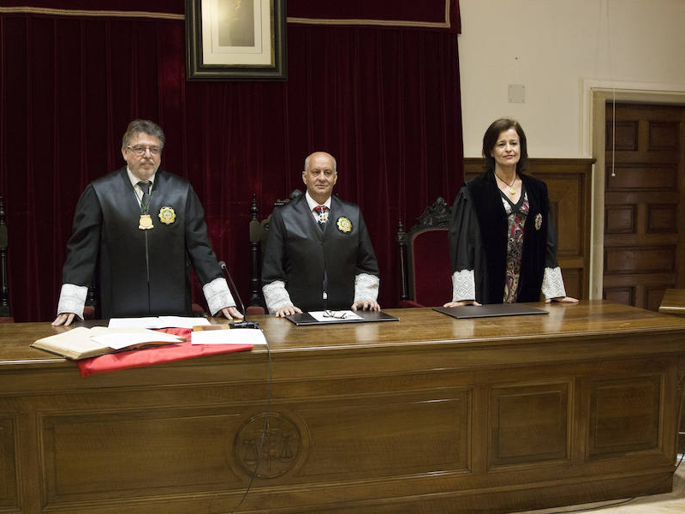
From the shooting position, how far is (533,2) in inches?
175

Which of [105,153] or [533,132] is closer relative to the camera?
[105,153]

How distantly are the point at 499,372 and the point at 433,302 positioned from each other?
151 centimetres

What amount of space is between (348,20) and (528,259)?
2019 millimetres

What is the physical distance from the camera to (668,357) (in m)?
2.45

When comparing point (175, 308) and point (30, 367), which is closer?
point (30, 367)

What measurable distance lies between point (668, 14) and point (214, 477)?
4578mm

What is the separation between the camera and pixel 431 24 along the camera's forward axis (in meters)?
4.15

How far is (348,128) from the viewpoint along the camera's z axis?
4105mm

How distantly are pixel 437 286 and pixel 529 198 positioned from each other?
1.00 meters

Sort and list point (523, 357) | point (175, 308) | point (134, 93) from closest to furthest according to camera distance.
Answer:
point (523, 357) → point (175, 308) → point (134, 93)

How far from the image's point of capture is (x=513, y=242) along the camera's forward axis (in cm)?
296

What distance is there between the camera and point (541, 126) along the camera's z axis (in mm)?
4535

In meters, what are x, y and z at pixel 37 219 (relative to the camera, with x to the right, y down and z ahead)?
(-1.79, -0.22, 3.79)

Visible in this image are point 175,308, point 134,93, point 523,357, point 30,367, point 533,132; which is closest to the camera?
point 30,367

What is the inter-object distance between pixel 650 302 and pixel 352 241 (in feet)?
10.2

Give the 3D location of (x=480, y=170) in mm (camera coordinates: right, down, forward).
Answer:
(951, -591, 4417)

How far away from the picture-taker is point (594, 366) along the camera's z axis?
2366 millimetres

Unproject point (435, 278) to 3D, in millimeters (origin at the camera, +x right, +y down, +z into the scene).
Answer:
(551, 130, 3812)

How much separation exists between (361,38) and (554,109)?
4.87 ft

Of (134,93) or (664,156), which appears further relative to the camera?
(664,156)

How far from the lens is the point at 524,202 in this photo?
9.71 feet

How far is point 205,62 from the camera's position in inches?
152
